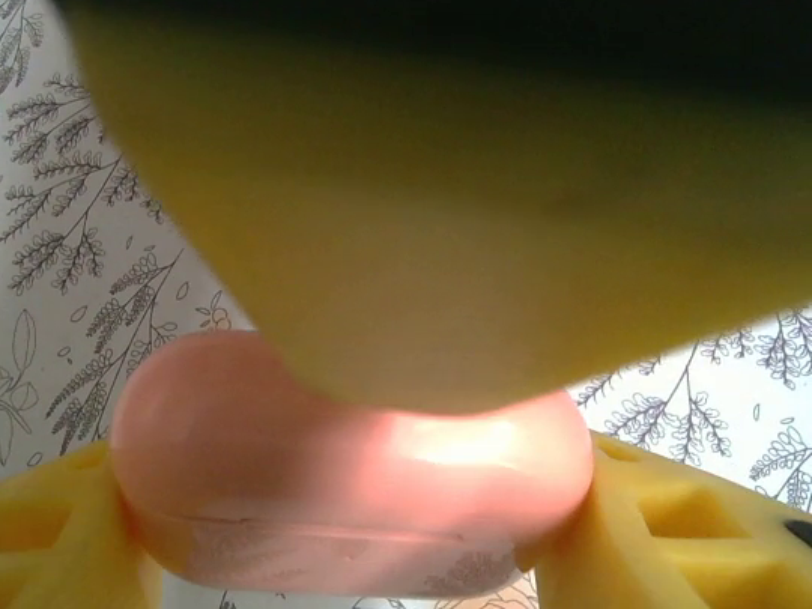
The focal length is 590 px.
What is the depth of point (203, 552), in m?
0.07
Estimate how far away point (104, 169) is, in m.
0.21
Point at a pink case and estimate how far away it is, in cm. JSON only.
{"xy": [262, 484], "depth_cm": 6.2}
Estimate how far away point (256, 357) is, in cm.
6.8
